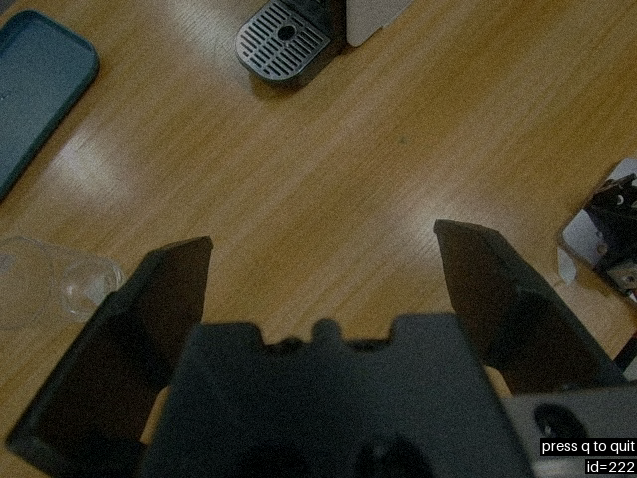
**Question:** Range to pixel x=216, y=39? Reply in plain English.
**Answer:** Maybe 13.0 inches.

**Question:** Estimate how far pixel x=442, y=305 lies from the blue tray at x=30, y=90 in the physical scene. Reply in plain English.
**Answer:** Approximately 20.7 inches.

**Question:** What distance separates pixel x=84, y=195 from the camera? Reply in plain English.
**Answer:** It's 12.4 inches away.

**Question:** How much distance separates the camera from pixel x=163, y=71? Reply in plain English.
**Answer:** It's roughly 13.0 inches from the lens.

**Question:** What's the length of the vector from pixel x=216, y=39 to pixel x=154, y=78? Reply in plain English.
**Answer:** About 3.2 inches apart.

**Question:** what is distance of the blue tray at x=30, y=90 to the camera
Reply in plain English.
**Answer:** The camera is 13.2 inches from the blue tray at x=30, y=90.

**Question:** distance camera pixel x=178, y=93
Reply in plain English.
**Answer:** The depth is 12.8 inches.

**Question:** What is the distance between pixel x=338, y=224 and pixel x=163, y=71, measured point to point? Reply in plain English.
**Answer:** I get 10.5 inches.

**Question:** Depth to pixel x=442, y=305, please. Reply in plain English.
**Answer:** About 10.8 inches from the camera.

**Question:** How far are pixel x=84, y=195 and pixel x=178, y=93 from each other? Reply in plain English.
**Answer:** Around 5.9 inches.

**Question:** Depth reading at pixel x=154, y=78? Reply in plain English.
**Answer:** The depth is 13.0 inches.

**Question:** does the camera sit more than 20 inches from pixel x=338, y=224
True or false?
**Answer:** False.

